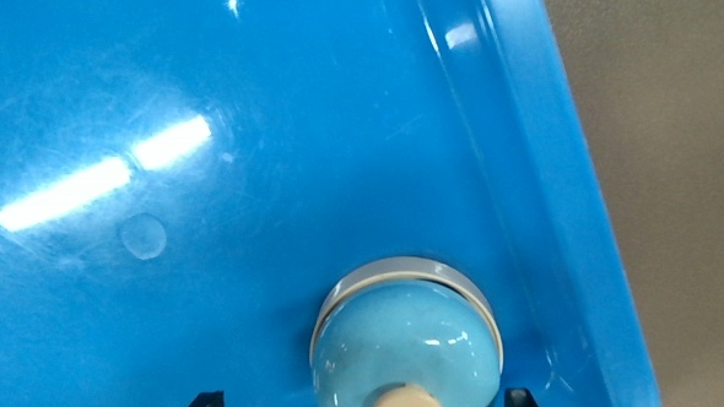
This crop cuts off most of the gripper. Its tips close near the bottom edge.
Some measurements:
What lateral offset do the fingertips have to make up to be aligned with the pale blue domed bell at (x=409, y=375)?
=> right 0.6 in
